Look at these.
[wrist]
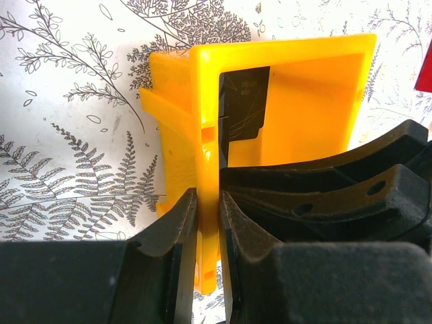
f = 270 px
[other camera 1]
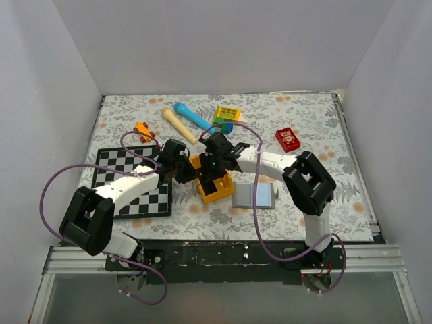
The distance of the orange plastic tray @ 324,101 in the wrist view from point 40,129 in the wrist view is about 0.180 m.
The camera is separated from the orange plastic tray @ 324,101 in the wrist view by 0.183 m.
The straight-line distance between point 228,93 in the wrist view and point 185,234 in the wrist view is 0.136 m.
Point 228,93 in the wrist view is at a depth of 0.196 m.
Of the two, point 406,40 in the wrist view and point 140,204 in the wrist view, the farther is point 406,40 in the wrist view.
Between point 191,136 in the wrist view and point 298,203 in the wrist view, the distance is 0.060 m.
